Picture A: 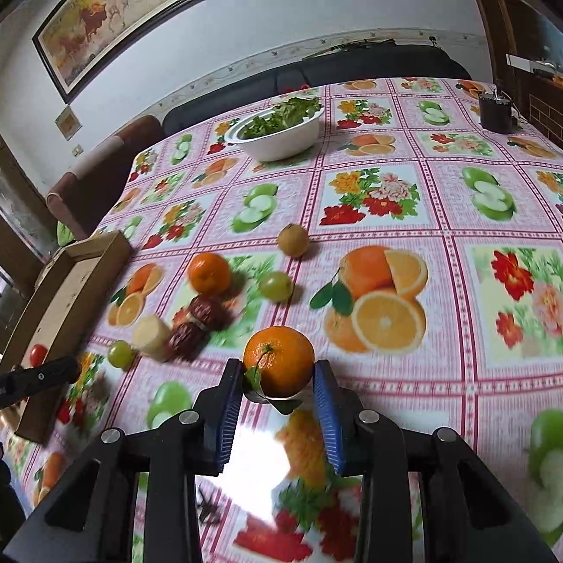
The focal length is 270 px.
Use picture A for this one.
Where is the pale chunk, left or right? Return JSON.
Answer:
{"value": "left"}
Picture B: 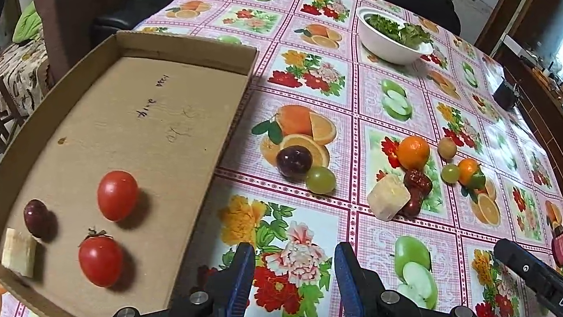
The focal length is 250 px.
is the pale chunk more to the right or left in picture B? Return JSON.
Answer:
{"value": "right"}
